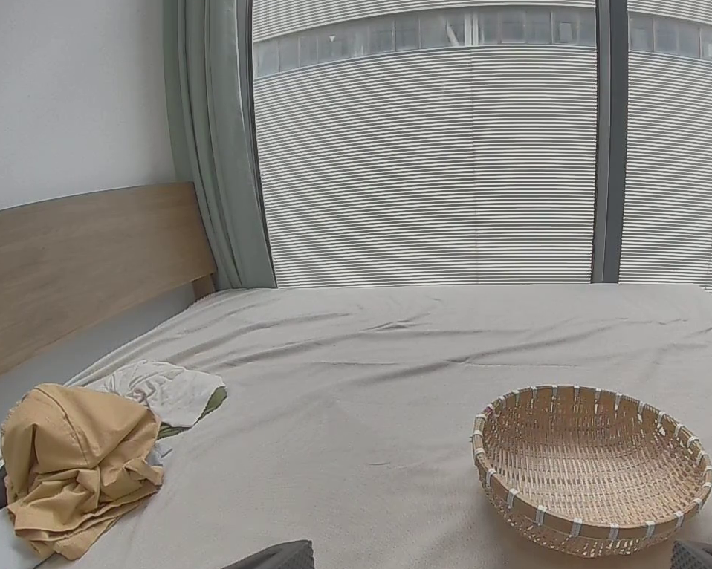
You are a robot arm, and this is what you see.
Input: Could you estimate how far the spot at (351,211) is from the camera, in m? Just the number.
Output: 1.58
Input: What's the extra depth of the spot at (320,183) beyond the spot at (261,315), in m? Just the number.
Output: 0.31
Input: From where this photo was taken, how far away is the spot at (525,434), in m? Just the number.
Output: 0.45
Input: How much distance separates the camera from the spot at (504,194), in m? Just the number.
Output: 1.36
Input: please estimate depth for the spot at (664,96)
Report lengths in m. Just the number.
Output: 0.99
Input: From where this photo was taken, how far away is the spot at (412,324), in m? Just the number.
Output: 1.00
